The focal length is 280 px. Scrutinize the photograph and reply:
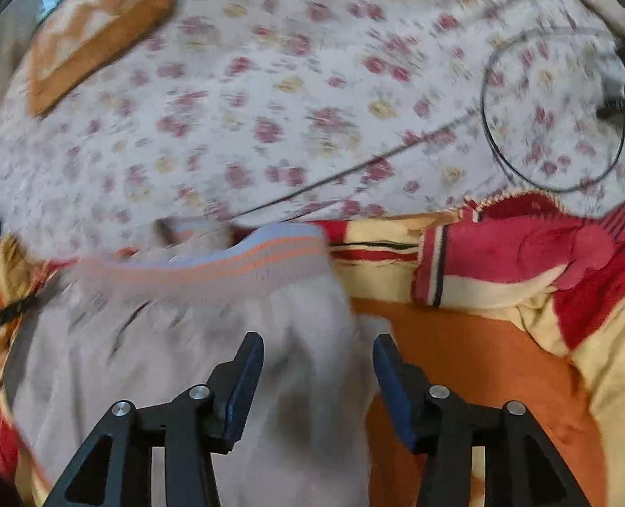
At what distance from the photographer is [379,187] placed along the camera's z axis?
0.278 m

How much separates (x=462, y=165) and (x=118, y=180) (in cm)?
43.8

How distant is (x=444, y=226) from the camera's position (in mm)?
236

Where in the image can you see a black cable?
(483, 103)

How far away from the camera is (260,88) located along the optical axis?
0.266 m

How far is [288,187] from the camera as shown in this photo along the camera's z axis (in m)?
0.287

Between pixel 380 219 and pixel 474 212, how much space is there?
0.100 m

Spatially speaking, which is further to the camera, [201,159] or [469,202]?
[201,159]

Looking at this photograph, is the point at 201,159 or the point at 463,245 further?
the point at 201,159

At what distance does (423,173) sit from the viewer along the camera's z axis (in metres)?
0.264

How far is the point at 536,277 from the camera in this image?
0.173m

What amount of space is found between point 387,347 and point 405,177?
0.703 ft

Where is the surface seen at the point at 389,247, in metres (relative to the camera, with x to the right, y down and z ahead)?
(0.076, -0.006, 0.266)

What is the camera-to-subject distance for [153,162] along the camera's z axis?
0.981ft

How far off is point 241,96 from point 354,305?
10.03 inches

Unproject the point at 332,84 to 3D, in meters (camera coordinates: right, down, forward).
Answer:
(0.021, -0.179, 0.252)

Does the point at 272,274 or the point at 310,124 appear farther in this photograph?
the point at 310,124

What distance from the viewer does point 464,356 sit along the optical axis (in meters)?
0.173
